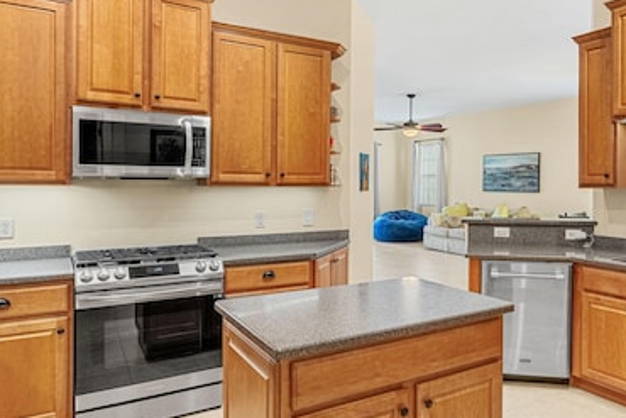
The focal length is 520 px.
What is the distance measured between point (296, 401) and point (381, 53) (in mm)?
5488

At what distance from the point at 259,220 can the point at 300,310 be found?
230 centimetres

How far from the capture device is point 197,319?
327 centimetres

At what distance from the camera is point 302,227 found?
4.39 m

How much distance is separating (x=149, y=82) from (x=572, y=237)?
3.19 m

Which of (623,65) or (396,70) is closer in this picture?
(623,65)

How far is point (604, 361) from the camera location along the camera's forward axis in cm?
308

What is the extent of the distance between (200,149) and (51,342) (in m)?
1.35

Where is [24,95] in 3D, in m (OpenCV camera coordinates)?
(-1.59, -0.65, 3.21)

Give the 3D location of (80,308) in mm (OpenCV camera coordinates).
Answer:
(-1193, 519, 2986)

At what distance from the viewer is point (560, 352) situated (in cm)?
332

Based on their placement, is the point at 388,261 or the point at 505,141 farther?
the point at 505,141

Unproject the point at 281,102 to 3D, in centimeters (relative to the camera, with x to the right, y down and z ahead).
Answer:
(-21, -79, 389)

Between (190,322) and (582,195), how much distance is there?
784 centimetres

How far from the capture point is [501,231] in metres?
3.96

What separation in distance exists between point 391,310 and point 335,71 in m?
3.03

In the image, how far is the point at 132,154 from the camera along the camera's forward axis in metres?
3.35

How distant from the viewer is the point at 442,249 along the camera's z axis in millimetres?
9564

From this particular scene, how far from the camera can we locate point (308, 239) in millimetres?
4389

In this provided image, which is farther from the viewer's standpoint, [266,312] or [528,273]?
[528,273]

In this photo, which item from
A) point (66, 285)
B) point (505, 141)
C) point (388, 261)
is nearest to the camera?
point (66, 285)

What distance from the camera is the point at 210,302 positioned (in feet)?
10.8

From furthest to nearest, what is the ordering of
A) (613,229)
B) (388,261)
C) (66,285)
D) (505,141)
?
1. (505,141)
2. (388,261)
3. (613,229)
4. (66,285)
